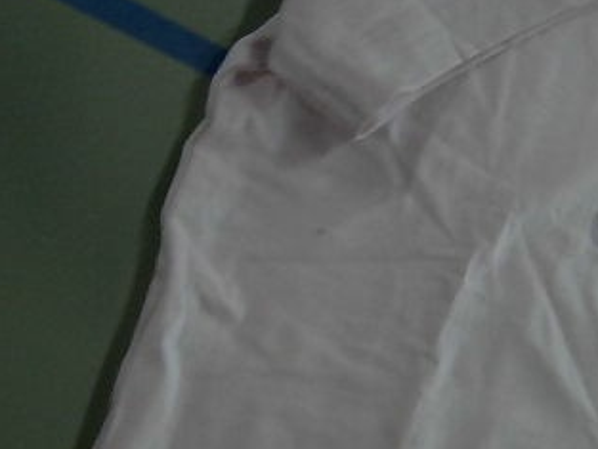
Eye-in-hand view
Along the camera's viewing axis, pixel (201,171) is 266 mm out.
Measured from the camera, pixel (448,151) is 302 mm away.
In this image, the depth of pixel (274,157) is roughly 276 mm.
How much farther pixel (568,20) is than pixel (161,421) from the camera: 73 mm.
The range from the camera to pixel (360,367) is 282 mm.
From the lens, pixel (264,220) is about 273 mm away.
